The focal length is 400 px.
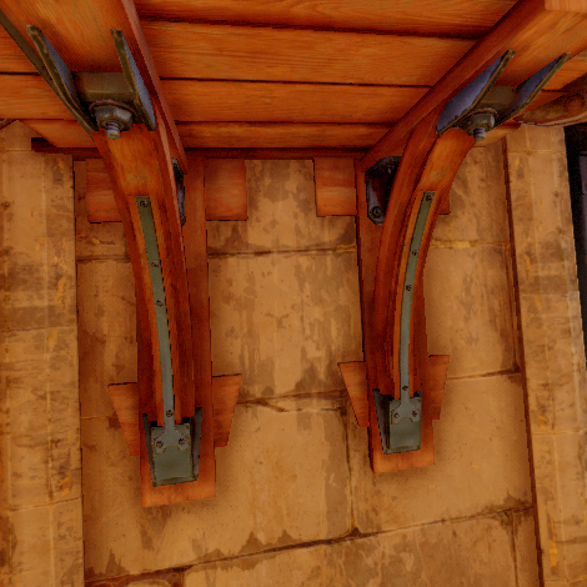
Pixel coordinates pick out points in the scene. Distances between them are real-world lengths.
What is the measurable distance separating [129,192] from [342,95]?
774 millimetres

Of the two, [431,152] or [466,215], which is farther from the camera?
[466,215]

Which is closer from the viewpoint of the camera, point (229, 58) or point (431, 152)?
point (229, 58)

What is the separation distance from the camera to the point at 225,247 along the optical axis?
1887 mm

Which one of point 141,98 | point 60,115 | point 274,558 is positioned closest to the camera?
point 141,98

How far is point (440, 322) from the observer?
205 centimetres

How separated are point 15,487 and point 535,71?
2.31 meters

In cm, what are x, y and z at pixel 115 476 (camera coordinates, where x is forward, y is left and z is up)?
(184, 77, -79)

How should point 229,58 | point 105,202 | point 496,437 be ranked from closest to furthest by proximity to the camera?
point 229,58, point 105,202, point 496,437

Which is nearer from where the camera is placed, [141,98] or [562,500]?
[141,98]

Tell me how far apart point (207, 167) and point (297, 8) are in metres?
1.08

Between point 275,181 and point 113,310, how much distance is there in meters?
0.95

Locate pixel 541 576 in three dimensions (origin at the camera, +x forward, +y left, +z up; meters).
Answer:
(2.12, -1.26, -1.42)

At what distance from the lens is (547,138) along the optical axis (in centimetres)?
201

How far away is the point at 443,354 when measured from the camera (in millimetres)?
2058

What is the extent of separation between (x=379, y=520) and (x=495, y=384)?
2.94 ft

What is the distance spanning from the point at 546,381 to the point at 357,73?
5.87ft

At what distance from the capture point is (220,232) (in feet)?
6.18

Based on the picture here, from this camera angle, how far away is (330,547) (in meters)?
1.99

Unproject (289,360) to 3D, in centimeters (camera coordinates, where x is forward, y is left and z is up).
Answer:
(194, 2, -31)

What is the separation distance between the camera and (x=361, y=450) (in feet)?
6.57

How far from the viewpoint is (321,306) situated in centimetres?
196

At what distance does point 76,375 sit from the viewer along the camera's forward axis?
5.68 ft
